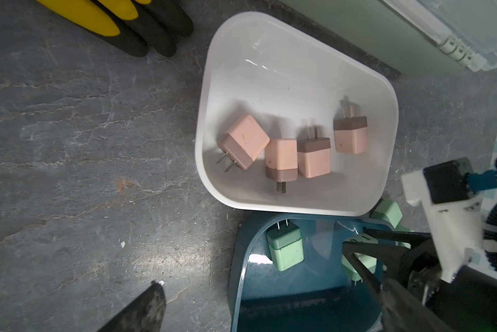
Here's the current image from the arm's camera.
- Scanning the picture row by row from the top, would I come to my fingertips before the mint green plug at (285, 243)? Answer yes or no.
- No.
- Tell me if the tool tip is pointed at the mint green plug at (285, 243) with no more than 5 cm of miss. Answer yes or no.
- no
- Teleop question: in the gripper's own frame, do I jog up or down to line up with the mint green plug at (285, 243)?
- Shift down.
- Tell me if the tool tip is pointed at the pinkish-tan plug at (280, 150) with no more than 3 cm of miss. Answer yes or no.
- yes
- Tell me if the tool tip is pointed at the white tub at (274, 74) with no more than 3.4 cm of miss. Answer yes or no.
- no
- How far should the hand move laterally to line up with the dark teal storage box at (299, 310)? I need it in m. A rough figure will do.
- Close to 0.05 m right.
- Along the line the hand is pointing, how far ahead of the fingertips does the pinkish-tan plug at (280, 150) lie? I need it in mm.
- Roughly 169 mm ahead of the tips.
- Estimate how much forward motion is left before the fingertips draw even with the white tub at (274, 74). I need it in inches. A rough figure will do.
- Around 9 in forward.
